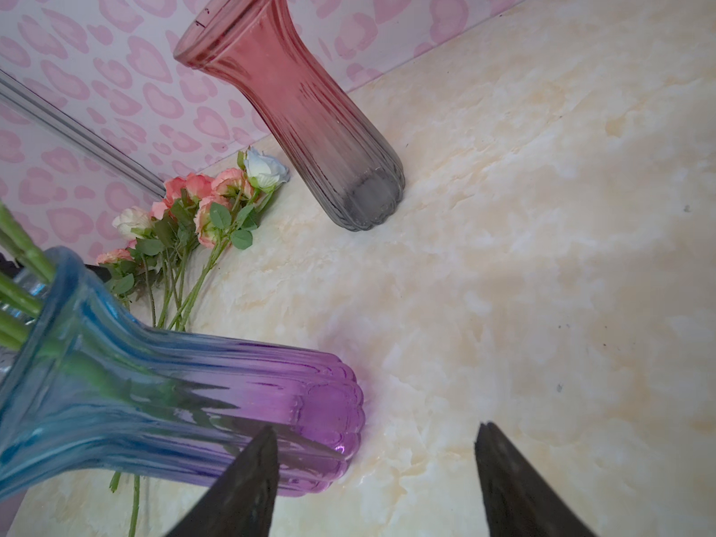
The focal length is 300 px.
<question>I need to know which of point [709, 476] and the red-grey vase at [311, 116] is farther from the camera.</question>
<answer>red-grey vase at [311, 116]</answer>
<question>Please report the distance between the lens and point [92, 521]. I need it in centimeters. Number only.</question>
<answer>40.2</answer>
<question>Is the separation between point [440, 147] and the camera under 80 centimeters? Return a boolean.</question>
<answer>true</answer>
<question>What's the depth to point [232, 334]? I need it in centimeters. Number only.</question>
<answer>41.0</answer>
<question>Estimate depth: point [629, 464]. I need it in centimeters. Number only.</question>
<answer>16.4</answer>
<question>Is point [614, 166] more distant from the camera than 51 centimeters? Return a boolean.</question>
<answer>false</answer>
